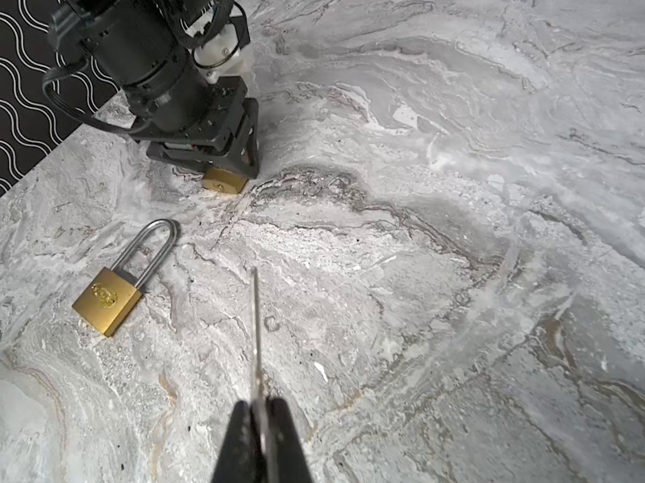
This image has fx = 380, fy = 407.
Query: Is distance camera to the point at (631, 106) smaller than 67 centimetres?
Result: Yes.
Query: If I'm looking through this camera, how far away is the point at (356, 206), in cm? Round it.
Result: 35 centimetres.
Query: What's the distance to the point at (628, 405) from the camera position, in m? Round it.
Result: 0.24 metres.
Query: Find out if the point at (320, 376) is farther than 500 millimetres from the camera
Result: No.
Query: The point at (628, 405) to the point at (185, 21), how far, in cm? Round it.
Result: 34 centimetres.
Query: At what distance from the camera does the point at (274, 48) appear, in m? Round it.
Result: 0.53 metres.
